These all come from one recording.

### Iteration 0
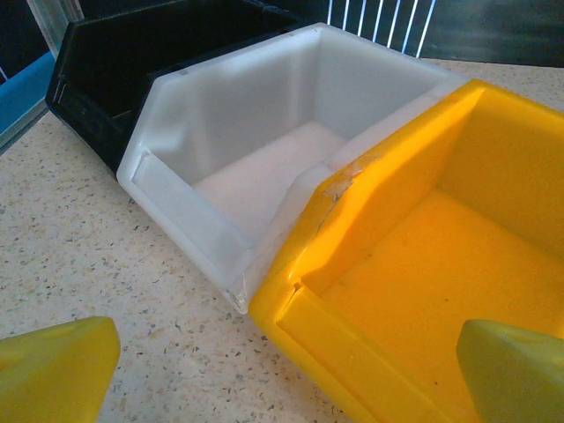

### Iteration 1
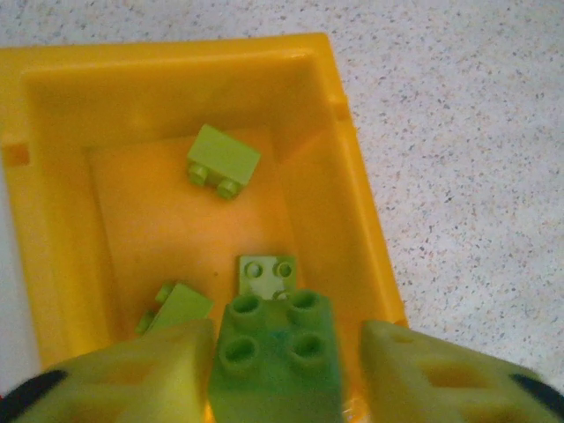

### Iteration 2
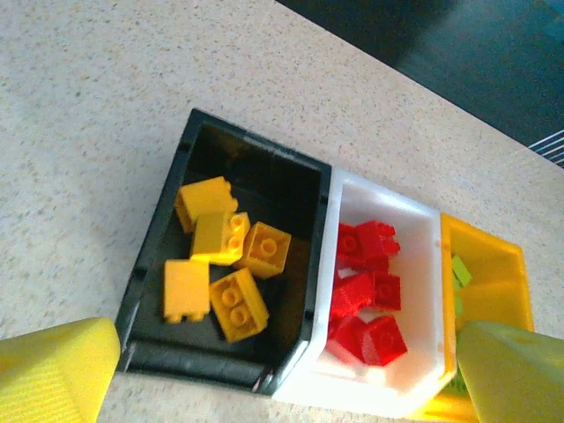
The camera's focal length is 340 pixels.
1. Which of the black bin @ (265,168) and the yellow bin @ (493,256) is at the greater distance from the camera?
yellow bin
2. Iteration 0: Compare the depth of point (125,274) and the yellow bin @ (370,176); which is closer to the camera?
yellow bin @ (370,176)
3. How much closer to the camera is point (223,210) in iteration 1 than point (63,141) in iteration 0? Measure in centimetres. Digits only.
9.5
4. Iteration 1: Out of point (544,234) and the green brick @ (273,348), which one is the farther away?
point (544,234)
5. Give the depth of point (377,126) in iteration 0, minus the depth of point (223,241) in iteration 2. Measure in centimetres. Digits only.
-7.5
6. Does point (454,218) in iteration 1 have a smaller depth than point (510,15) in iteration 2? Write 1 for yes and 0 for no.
1
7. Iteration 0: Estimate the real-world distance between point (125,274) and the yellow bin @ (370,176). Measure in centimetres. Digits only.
14.8
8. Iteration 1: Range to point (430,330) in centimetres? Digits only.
22.4
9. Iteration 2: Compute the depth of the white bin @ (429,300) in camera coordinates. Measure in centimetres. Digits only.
29.1
